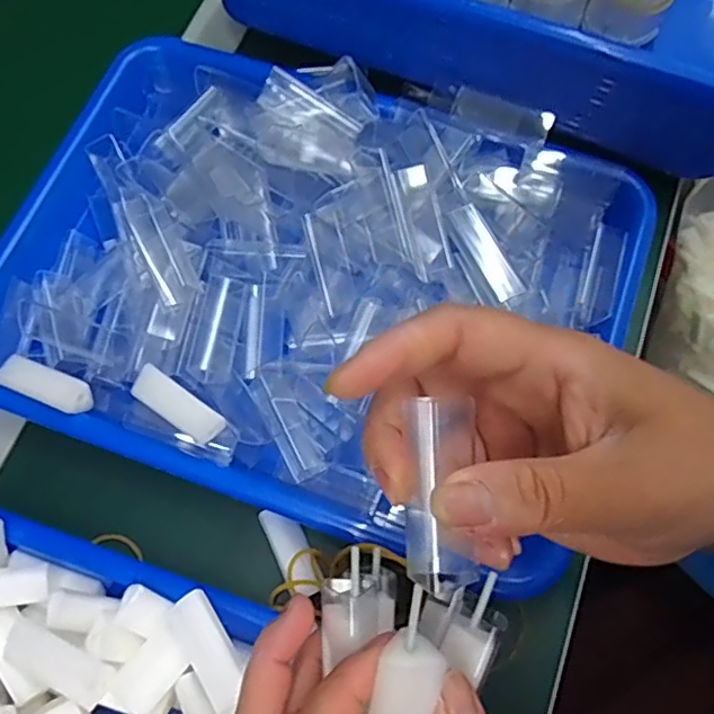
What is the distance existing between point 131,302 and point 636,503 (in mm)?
276

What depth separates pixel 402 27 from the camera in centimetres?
37.1

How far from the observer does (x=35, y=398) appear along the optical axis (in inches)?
12.25

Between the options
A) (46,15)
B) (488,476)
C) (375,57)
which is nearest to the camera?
(488,476)

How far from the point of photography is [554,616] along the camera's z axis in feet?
1.009

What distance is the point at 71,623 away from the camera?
27.0cm

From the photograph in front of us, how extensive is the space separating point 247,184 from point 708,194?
69.5cm

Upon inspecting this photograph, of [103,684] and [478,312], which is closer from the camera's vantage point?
[478,312]

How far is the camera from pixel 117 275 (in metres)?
0.356

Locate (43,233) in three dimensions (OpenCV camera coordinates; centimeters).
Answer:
(-17.8, -6.9, 36.6)

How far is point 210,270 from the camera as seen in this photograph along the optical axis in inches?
13.99

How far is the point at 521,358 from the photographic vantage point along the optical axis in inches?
7.41

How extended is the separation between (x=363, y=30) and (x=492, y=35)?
0.076 m

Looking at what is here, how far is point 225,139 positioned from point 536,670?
318 millimetres

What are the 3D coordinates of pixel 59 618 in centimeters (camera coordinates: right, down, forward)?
(-12.8, 11.3, 26.9)

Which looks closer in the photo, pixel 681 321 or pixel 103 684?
pixel 103 684

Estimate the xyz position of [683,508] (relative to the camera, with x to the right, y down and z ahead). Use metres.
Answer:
(0.087, 0.041, 0.173)

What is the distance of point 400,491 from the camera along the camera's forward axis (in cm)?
18.8

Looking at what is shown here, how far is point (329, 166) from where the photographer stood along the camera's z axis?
36.2cm

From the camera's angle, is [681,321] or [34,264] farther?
[681,321]

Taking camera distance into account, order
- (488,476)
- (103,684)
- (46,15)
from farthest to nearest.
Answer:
(46,15)
(103,684)
(488,476)

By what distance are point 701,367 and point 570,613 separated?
2.088ft
